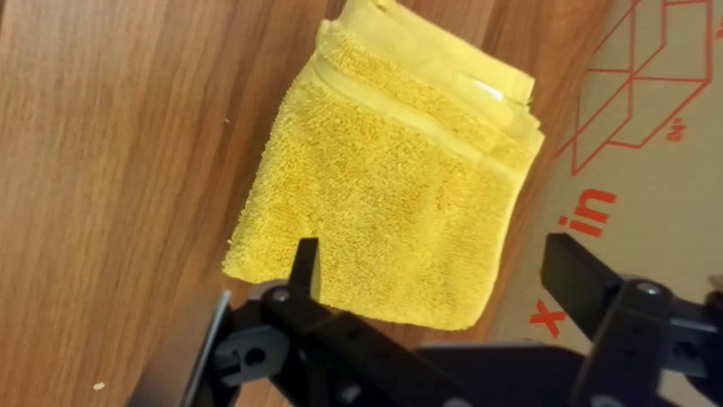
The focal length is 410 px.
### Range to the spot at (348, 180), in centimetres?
20.2 cm

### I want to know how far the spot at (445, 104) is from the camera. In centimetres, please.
20.6 cm

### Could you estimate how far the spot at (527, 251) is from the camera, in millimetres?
322 mm

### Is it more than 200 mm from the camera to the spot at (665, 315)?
no

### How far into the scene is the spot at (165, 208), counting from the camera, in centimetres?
22.5 cm

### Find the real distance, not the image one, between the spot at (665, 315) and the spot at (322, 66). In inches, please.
6.1 in

